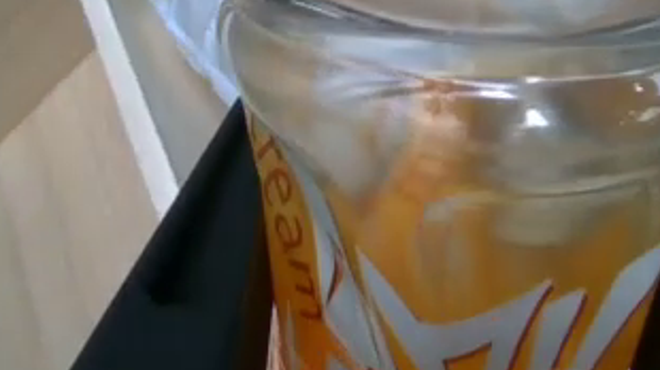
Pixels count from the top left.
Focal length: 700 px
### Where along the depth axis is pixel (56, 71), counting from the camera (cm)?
It's 130.5 centimetres away.

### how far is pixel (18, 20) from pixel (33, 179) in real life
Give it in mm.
Somewhere around 359 millimetres.

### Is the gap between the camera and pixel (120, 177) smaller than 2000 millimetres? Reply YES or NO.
YES

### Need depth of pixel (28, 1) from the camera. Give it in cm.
Roughly 115.3 centimetres.

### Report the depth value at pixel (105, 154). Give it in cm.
130.9 centimetres, roughly.

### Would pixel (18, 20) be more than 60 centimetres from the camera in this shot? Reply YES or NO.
YES

